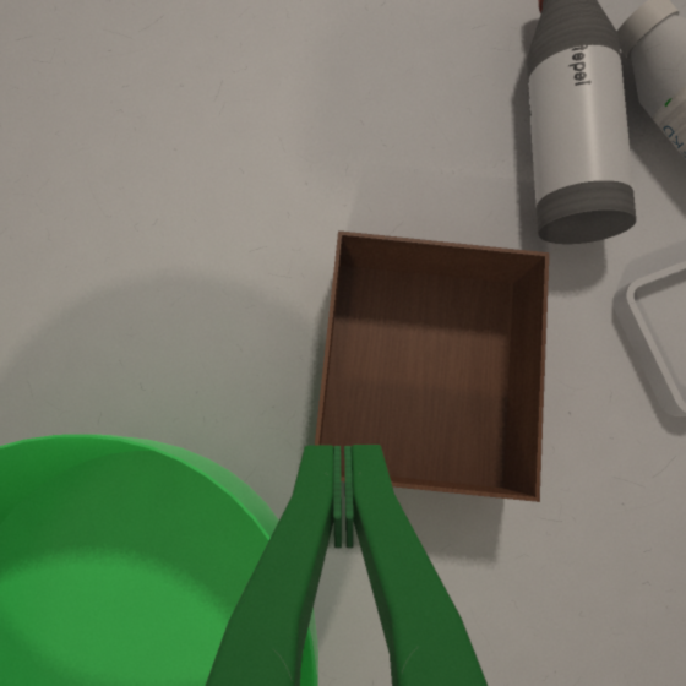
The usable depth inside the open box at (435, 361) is 4.6 cm.
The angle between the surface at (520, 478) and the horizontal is 90°.
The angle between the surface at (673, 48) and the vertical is 47°.
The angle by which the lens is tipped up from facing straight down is 10°.
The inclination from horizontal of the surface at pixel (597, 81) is 1°.
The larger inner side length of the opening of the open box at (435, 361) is 10.9 cm.
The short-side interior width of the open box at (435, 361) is 9.5 cm.
